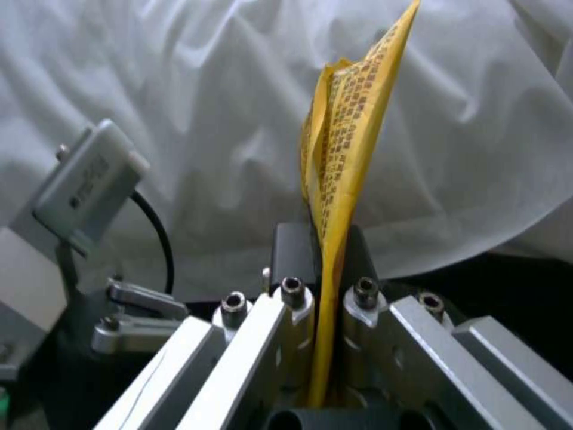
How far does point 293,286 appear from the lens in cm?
9.8

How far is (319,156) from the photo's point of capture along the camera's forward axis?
11.8 cm

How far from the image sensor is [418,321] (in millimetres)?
75

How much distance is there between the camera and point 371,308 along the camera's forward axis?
9.3 cm
